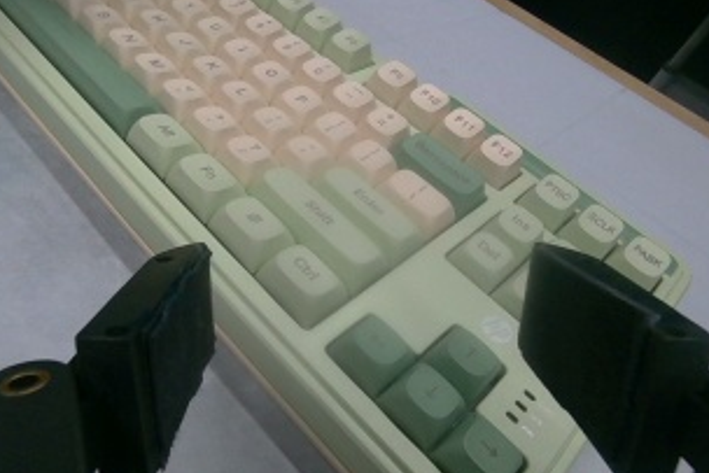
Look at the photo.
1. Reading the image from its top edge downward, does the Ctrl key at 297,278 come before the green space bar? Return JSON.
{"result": "no"}
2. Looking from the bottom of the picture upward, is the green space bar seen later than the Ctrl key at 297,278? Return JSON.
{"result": "yes"}
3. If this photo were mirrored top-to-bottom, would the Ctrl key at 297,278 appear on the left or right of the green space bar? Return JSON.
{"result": "right"}
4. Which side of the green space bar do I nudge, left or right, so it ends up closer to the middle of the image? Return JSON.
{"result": "left"}
